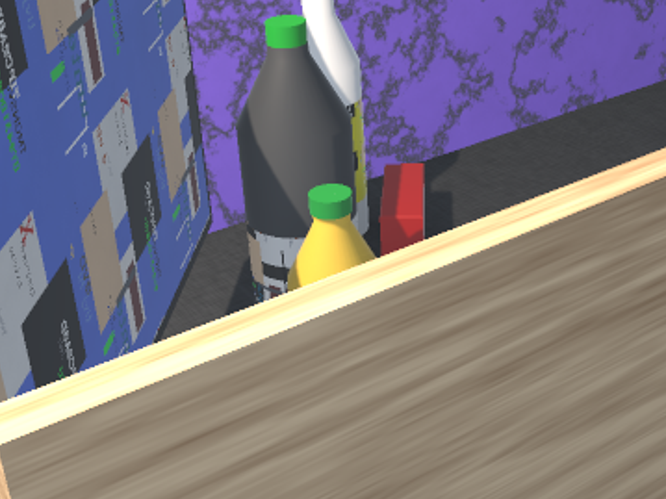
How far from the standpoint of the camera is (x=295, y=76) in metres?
0.777

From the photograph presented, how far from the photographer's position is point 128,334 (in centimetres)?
77.3

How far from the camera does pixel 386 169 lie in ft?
3.747

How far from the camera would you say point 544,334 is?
1.444ft

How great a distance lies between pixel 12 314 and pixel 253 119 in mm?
271

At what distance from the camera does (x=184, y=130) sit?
36.31 inches

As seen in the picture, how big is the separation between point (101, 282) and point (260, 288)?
0.171m

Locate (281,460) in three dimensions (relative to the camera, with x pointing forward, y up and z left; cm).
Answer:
(38.4, -7.5, 1.8)

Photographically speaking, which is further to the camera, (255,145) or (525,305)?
(255,145)

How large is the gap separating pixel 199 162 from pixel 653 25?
4.169 feet

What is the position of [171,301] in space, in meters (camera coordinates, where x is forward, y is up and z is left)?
(0.885, -0.042, 0.131)

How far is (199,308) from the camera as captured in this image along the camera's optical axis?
1033 millimetres

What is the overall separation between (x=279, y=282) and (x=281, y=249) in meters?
0.031

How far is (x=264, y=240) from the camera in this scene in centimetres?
82.7

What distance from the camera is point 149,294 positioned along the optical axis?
2.696ft
